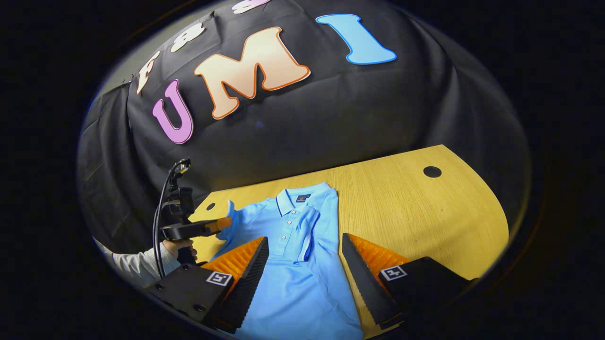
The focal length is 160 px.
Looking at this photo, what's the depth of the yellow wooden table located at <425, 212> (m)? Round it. around 0.22 metres
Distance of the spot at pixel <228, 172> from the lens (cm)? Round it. around 57 centimetres
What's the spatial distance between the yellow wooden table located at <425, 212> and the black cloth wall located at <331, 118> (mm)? around 369 millimetres
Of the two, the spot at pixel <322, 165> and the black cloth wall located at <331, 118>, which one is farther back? the spot at pixel <322, 165>
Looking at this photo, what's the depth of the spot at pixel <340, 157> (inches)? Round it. around 19 inches
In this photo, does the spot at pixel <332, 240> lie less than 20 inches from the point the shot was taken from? yes
